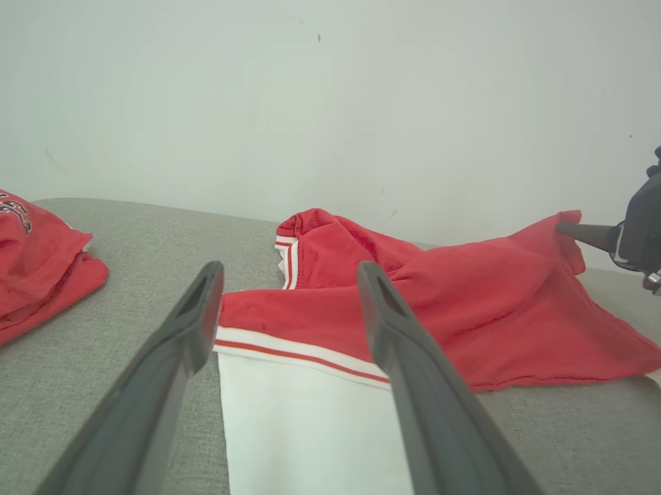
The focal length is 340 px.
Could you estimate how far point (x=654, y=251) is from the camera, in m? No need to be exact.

0.29 metres

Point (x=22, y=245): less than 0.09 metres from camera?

no

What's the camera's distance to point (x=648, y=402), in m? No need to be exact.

0.28 metres

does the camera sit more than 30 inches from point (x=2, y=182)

no

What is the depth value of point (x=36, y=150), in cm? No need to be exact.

48 centimetres

